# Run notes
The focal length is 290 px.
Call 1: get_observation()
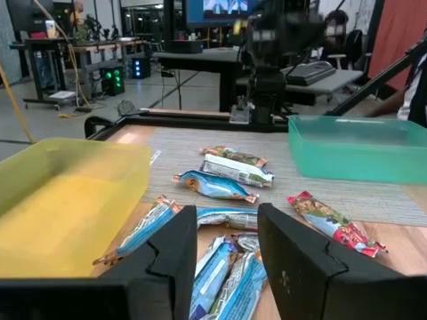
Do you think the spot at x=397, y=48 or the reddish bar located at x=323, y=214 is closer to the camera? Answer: The reddish bar located at x=323, y=214.
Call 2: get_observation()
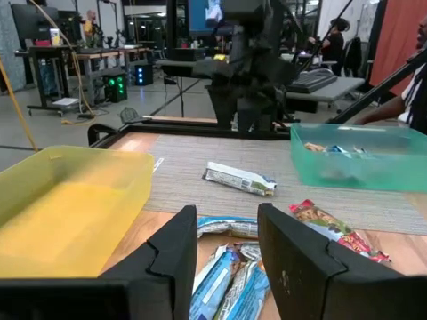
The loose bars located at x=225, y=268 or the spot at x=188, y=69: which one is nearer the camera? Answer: The loose bars located at x=225, y=268.
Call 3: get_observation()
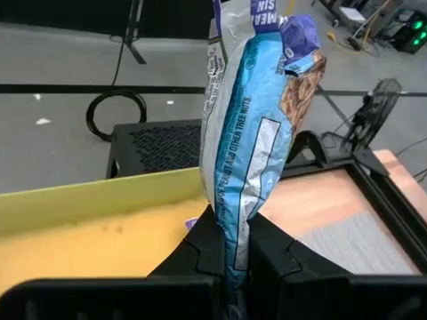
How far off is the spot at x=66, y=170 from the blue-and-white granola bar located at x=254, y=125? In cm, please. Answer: 130.0cm.
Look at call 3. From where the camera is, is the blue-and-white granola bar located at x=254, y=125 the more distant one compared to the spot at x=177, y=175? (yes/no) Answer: No.
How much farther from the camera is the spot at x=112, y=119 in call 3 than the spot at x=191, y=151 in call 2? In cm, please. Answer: 79.2cm.
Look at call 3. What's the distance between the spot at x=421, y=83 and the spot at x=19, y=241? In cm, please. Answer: 452.5cm.
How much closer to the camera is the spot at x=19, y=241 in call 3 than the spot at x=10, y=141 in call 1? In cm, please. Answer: 250.3cm.
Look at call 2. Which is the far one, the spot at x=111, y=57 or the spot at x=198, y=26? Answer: The spot at x=111, y=57.
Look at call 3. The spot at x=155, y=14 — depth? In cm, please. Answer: 194.4cm.
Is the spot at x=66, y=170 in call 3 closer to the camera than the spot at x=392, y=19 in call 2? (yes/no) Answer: Yes.
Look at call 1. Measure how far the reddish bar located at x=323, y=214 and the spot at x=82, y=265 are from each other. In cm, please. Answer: 29.2cm.
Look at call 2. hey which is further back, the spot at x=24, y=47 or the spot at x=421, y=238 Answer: The spot at x=24, y=47.
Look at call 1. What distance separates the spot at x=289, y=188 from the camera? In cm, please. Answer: 47.8cm.
